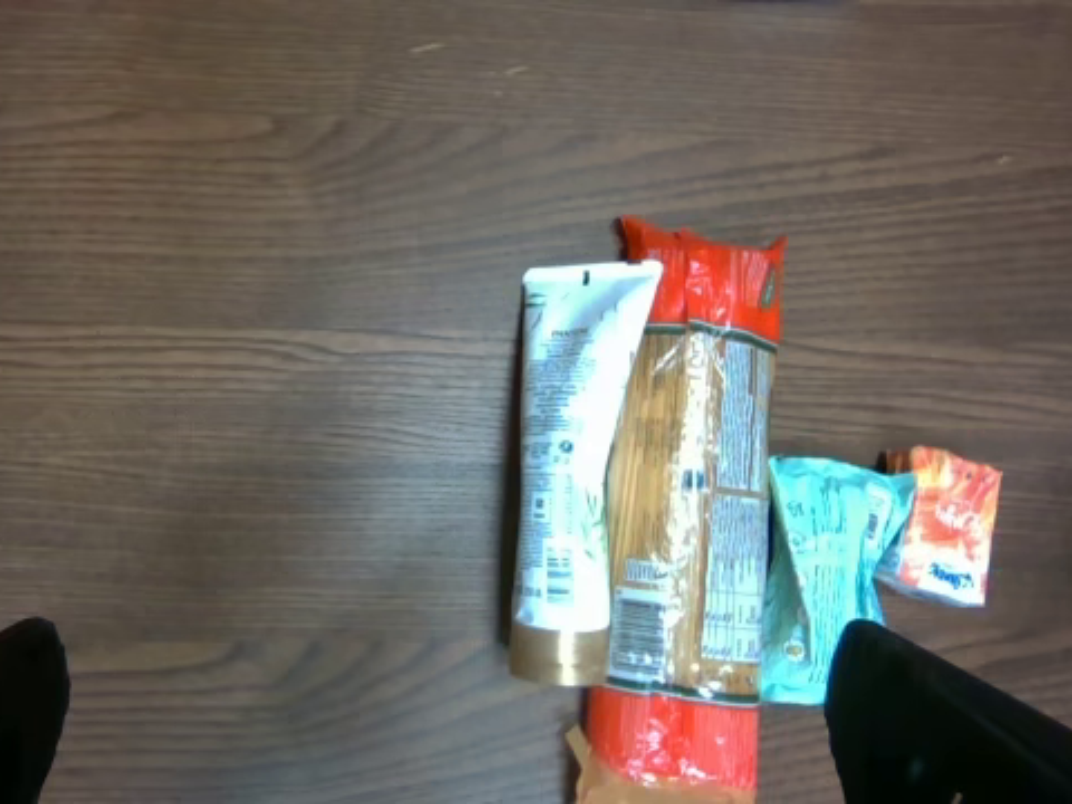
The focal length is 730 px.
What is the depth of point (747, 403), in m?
0.368
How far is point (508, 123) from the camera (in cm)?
41.7
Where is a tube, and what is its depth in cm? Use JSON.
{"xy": [588, 300], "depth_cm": 37.1}
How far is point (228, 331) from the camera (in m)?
0.387
